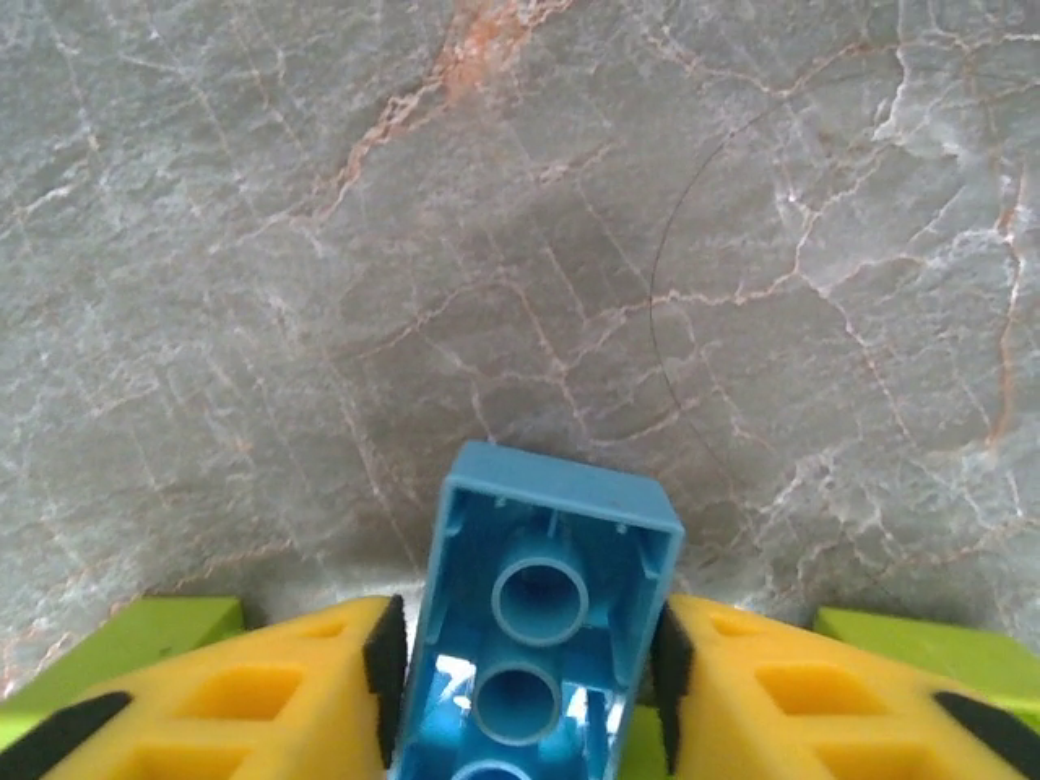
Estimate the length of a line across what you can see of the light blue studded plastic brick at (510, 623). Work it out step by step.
True size ~ 3.0 cm
Edge pixels: (422, 608), (646, 648)
Size in the image = sqrt((646 - 422)**2 + (648 - 608)**2) = 228 px
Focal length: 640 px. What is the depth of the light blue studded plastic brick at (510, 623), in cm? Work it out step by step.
Distance = focal length * true size / size in the image = 640 * 3.0 / 228 = 8.4 cm
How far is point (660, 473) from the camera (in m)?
0.105
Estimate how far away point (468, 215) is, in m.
0.100
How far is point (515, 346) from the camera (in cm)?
10.3
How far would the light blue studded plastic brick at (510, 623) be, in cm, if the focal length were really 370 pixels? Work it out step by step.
Distance = focal length * true size / size in the image = 370 * 3.0 / 228 = 4.9 cm
